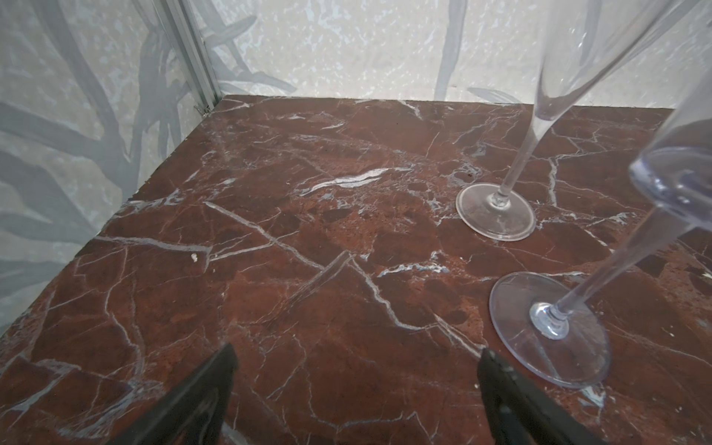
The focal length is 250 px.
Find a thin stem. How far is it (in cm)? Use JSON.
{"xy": [540, 125], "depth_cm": 17.3}
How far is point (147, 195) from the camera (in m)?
0.250
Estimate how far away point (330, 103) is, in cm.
37.9
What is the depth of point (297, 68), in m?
0.407
